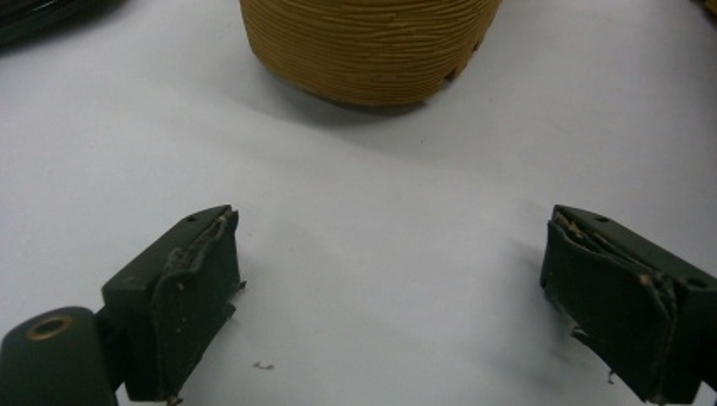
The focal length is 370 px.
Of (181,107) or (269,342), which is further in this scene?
(181,107)

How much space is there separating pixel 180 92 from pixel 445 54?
9.6 centimetres

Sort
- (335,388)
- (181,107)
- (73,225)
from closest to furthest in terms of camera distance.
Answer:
1. (335,388)
2. (73,225)
3. (181,107)

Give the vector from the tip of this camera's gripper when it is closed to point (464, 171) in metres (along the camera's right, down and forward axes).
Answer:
(0.026, -0.016, 0.006)

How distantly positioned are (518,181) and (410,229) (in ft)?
0.129

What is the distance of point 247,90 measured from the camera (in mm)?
136

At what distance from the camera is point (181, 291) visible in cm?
6.3

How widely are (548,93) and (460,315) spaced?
91 mm

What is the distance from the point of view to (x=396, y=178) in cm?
11.8

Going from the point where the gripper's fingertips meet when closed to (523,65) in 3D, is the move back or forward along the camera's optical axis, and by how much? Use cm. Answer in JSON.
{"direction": "forward", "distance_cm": 3.0}

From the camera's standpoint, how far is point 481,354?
0.304ft

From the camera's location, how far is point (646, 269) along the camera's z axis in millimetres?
61

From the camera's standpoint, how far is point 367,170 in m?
0.119

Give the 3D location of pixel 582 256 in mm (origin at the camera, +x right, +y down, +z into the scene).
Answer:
(44, 11, 72)

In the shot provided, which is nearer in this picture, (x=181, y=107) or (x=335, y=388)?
(x=335, y=388)

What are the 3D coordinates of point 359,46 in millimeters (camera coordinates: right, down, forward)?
(0, -43, 102)

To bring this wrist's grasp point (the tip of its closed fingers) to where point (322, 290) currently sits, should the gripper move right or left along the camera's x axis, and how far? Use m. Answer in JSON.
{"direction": "left", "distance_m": 0.019}

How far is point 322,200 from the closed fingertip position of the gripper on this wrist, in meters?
0.021

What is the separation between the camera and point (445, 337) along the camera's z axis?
9.5 cm

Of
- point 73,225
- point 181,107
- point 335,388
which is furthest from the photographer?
point 181,107

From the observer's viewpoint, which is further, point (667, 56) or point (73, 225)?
point (667, 56)

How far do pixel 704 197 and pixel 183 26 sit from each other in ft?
0.656

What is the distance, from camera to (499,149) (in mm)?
123

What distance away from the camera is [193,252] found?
69mm

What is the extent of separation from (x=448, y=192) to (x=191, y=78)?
104mm

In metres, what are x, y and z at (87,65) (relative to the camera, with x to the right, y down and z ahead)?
(-0.106, -0.054, 0.143)

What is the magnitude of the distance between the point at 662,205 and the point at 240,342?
131mm
